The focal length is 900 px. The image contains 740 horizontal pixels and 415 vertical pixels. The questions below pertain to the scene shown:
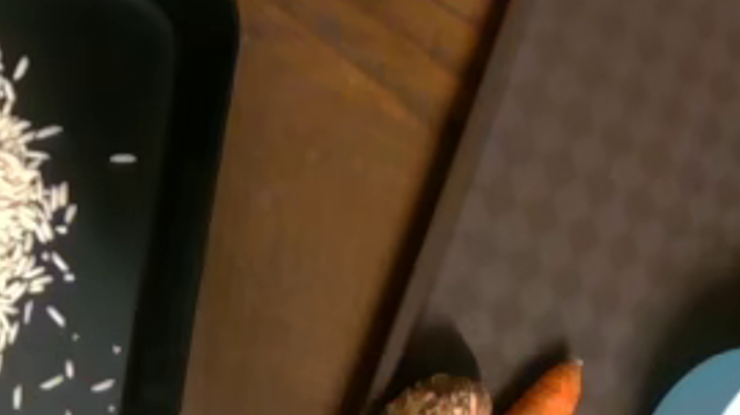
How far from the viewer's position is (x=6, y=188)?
247 mm

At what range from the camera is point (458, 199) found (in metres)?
0.296

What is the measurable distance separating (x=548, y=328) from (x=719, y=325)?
7.4 centimetres

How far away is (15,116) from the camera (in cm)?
24.9

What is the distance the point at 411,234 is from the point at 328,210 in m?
0.029

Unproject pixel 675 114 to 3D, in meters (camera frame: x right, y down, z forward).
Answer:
(0.109, -0.033, 0.329)

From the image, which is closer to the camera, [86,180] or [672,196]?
[86,180]

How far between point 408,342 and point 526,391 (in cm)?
4.3

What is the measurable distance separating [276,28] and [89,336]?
108 mm

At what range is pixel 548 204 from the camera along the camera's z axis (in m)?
0.309

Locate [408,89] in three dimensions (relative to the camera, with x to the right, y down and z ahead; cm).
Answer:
(1.2, -3.7, 29.4)

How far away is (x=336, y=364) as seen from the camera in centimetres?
28.3

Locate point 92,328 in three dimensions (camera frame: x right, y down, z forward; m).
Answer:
(-0.081, 0.035, 0.254)

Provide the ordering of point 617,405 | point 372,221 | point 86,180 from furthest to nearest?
point 617,405, point 372,221, point 86,180

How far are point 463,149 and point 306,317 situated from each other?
0.246 feet

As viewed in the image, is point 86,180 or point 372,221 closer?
point 86,180

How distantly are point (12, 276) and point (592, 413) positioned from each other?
0.200 m

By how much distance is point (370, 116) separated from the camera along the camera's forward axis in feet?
0.948

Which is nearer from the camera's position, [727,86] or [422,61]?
[422,61]

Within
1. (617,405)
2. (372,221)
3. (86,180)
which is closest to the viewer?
(86,180)

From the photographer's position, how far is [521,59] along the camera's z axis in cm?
30.6

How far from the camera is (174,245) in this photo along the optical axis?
256 millimetres

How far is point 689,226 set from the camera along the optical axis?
1.085ft
